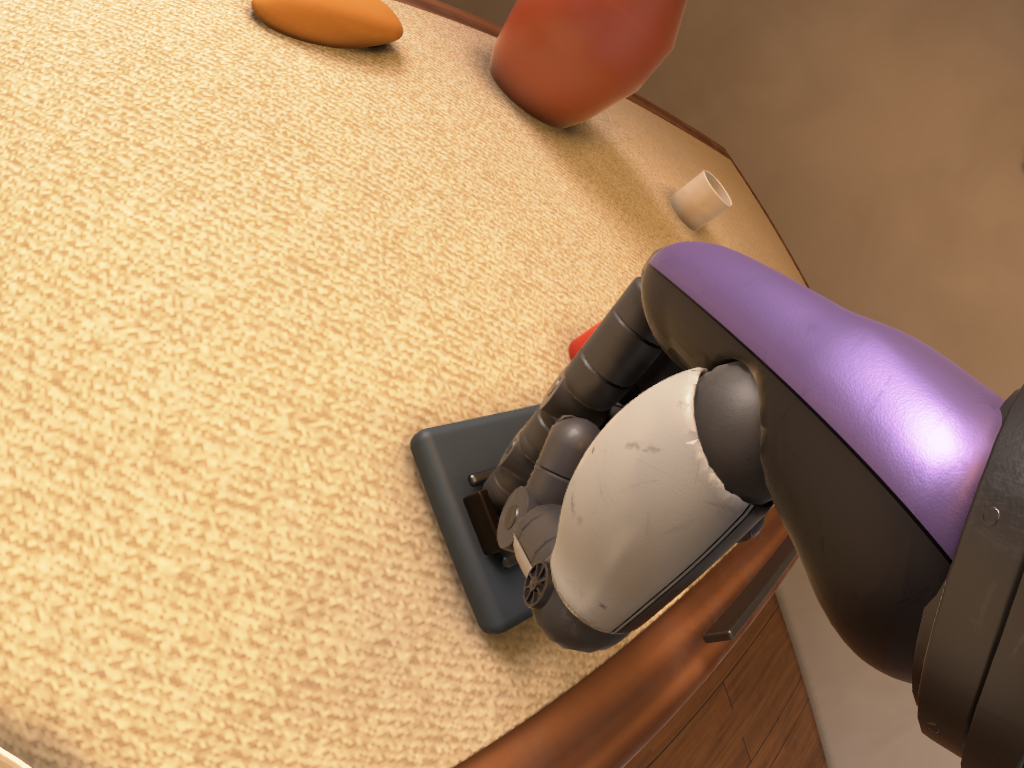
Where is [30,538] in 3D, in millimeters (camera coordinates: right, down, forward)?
(-222, 71, 160)

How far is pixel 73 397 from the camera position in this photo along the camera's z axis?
19.9cm

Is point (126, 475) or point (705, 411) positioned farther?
point (126, 475)

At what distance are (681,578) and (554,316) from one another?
351mm

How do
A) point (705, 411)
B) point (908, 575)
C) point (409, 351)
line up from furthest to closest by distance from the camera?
point (409, 351) → point (705, 411) → point (908, 575)

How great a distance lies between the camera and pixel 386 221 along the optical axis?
0.387 meters

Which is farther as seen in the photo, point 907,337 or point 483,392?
point 483,392

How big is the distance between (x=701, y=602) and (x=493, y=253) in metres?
0.375

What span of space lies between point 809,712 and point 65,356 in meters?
2.676

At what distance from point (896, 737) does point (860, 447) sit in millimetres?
2633

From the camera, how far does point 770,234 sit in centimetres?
123.1

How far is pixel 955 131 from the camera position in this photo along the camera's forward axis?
1.197 metres

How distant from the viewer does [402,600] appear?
270mm

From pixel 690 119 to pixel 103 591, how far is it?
2.367 metres

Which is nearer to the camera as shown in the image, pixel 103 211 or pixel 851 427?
pixel 851 427

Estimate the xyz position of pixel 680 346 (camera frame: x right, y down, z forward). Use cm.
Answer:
(5.5, -1.2, 16.3)

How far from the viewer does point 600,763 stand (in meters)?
0.300

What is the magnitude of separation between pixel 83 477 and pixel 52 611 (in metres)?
0.067

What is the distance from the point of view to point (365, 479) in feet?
0.949

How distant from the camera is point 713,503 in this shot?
0.120 metres

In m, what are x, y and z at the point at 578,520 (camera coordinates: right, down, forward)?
(0.019, 0.039, 0.144)

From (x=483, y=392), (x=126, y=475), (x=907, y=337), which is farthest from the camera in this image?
(x=483, y=392)

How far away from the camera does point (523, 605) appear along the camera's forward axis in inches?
11.26
